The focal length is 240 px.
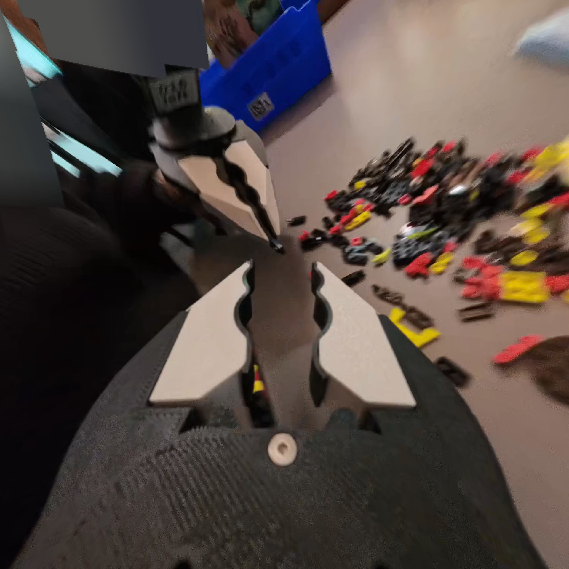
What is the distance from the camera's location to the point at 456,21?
0.29m

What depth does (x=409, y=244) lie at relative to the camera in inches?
7.04

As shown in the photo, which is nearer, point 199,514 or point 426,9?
point 199,514

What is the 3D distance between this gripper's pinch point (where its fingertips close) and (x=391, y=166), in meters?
0.17

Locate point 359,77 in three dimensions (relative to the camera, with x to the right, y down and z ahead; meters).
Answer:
(0.111, -0.306, 0.353)

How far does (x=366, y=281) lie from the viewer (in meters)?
0.19

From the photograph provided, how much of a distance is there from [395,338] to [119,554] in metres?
0.08

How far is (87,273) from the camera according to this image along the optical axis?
218 millimetres

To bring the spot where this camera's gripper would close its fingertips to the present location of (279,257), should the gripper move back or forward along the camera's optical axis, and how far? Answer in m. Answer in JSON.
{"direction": "forward", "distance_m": 0.109}

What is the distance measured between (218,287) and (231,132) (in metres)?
0.17

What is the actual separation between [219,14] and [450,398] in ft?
2.04

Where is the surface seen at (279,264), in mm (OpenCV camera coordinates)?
(-5, -21, 256)

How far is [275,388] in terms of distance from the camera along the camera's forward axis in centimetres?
19.1

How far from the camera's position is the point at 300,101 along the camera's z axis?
42.2 centimetres

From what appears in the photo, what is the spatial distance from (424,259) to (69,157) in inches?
37.09

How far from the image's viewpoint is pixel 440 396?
6.4 centimetres

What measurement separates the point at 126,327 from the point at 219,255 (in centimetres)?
14.2

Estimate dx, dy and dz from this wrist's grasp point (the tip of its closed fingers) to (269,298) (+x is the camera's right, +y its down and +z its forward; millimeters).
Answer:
(-15, 29, 88)

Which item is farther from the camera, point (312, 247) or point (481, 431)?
point (312, 247)

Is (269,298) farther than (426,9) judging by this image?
No

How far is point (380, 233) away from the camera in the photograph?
0.682 feet

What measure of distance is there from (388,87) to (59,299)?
0.42m

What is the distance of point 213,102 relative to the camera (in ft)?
1.34

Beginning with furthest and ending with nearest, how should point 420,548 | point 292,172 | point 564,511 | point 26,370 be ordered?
1. point 292,172
2. point 26,370
3. point 564,511
4. point 420,548

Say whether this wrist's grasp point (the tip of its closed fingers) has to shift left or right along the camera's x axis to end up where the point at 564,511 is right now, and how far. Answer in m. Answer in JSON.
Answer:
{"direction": "right", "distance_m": 0.116}

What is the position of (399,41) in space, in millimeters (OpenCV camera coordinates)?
(162, -343, 337)

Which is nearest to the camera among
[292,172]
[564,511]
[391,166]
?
[564,511]
